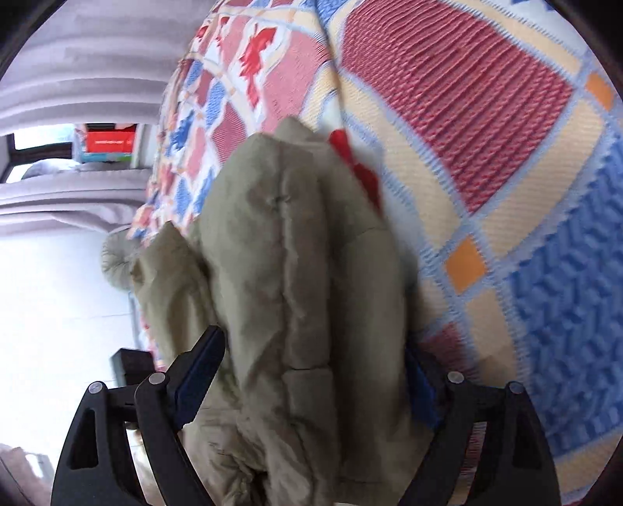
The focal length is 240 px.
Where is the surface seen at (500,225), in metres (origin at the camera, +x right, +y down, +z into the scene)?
(0.077, -0.016, 0.071)

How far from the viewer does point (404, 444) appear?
0.080 meters

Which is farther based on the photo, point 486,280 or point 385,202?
point 385,202

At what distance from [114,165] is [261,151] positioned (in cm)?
168.9

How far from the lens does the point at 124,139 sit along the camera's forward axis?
37.10 inches

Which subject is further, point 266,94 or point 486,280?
point 266,94

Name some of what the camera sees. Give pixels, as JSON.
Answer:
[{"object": "red box", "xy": [111, 142]}]

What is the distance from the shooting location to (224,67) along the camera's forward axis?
0.353m

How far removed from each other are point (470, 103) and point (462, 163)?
0.031 m

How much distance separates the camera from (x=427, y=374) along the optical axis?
0.076m

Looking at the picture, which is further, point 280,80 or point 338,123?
point 280,80

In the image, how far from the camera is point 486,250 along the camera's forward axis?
76 millimetres

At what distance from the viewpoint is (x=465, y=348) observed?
8.6 cm

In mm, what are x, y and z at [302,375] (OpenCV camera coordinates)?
(-1, 43, 89)

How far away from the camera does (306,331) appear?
3.58 inches

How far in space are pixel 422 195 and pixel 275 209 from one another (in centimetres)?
6.2

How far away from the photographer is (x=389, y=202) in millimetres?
106

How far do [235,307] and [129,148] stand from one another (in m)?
1.543
